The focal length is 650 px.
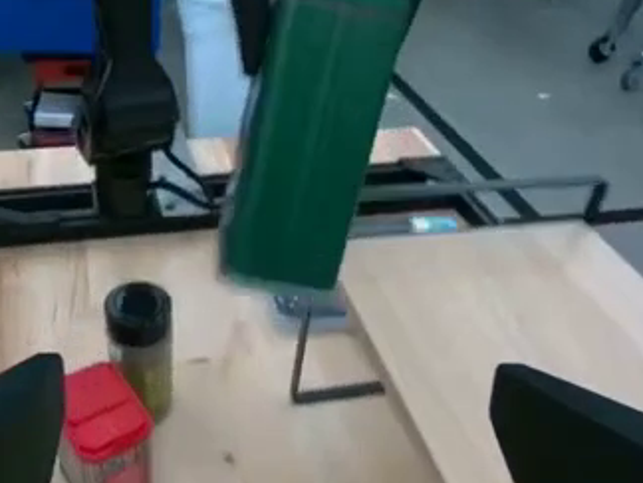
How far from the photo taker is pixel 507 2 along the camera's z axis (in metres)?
3.984

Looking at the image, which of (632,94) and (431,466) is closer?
(431,466)

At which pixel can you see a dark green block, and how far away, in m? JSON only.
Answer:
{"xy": [308, 124], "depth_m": 0.161}

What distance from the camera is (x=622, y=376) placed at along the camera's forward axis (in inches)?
14.32

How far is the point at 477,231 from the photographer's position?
45.5cm

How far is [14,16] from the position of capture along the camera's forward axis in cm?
176.4

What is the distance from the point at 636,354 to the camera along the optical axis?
0.379 meters

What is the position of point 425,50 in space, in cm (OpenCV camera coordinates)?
(48.2, -91.3, 326.3)

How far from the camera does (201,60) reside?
1839 millimetres

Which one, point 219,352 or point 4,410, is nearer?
point 4,410

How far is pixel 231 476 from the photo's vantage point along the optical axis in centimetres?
43.4

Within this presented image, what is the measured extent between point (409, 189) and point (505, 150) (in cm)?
189.5

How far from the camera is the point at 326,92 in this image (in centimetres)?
15.9

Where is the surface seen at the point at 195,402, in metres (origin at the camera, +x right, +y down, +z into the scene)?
(-0.097, 0.123, 0.479)

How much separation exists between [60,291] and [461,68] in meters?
2.834

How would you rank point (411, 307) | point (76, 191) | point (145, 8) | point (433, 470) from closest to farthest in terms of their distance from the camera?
point (433, 470)
point (411, 307)
point (145, 8)
point (76, 191)

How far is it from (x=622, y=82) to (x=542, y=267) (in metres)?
3.060

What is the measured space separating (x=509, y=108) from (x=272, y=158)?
110.56 inches
